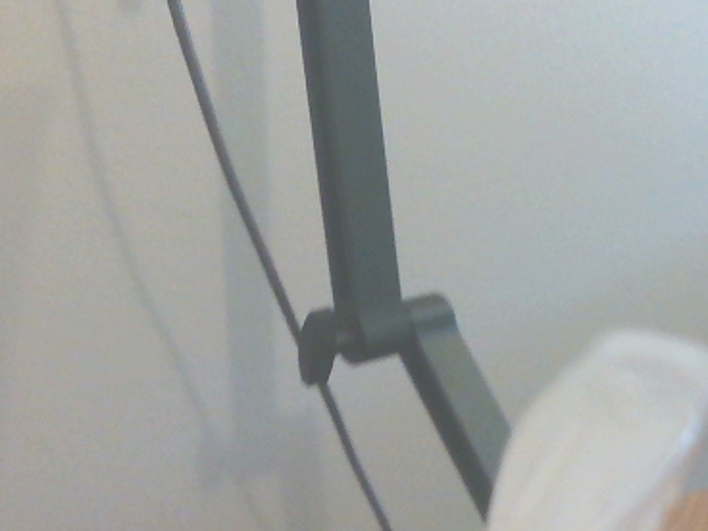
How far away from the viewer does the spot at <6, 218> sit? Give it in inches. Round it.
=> Approximately 23 inches.
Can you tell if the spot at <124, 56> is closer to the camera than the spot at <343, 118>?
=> Nope.
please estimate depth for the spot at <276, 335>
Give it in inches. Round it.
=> Approximately 27 inches.
